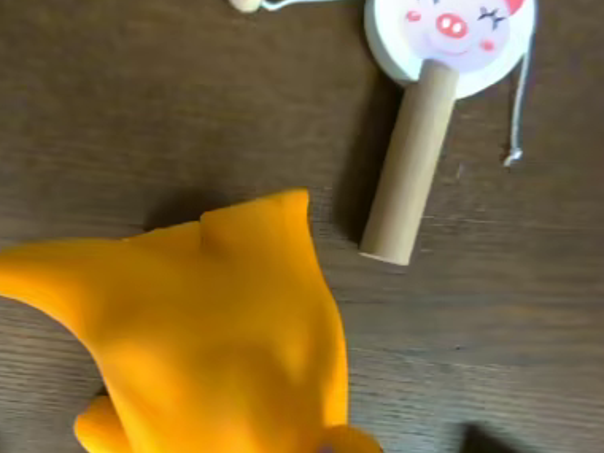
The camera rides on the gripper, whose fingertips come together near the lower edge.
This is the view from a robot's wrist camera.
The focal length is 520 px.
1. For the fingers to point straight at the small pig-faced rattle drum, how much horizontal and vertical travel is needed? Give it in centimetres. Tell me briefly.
Approximately 6.8 cm to the right and 6.9 cm up.
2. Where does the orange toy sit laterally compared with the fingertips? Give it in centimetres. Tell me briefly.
Roughly 0.6 cm to the left.
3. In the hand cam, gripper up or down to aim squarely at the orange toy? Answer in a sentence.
Shift up.
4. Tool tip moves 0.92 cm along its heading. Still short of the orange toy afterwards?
Yep.
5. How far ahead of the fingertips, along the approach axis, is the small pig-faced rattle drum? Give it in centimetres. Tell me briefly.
About 10.7 cm along the axis.
